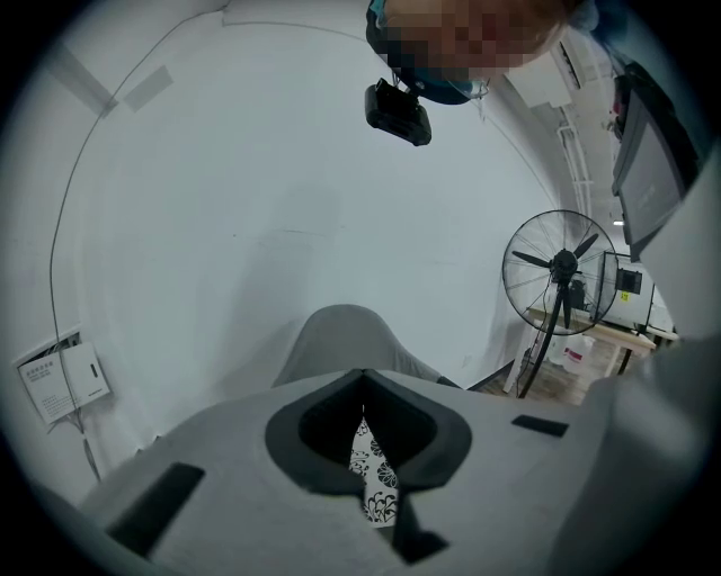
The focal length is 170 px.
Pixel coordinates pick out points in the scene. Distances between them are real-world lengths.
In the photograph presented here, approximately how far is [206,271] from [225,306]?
122 millimetres

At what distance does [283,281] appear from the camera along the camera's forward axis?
19.82 inches

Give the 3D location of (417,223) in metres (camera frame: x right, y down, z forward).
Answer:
(0.237, -0.273, 0.657)

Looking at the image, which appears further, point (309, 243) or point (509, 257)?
point (509, 257)

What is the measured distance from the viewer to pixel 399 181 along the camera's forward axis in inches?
23.51

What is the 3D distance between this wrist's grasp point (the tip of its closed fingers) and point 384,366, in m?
0.486

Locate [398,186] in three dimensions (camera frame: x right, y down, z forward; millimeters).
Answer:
(150, -404, 598)

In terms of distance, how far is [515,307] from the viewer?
36.57 inches

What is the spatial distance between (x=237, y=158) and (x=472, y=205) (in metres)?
1.079

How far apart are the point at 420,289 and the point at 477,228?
53.3cm

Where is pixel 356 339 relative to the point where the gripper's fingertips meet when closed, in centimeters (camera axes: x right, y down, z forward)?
(-1.9, 10.9, 42.4)

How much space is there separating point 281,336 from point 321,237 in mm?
354

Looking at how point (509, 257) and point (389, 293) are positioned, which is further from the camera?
point (509, 257)

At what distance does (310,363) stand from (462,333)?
0.880m

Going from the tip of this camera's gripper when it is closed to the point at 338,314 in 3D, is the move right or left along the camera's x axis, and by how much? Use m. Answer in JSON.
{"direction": "left", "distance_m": 0.075}

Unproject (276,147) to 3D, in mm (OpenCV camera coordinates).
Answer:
(-267, -452, 417)

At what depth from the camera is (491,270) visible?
3.070 ft

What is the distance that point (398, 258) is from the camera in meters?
0.648

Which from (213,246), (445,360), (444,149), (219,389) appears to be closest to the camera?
(213,246)

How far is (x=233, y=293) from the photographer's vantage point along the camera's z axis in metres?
0.449

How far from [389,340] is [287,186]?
23.55 inches

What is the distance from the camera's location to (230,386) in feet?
1.545

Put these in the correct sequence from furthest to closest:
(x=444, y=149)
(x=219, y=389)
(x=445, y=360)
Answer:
(x=445, y=360) → (x=444, y=149) → (x=219, y=389)

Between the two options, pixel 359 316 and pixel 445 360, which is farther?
pixel 445 360

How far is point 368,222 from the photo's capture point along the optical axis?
1.898ft

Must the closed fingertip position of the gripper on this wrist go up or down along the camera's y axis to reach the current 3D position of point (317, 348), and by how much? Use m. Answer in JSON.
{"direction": "down", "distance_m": 0.117}

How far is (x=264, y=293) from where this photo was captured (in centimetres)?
48.6
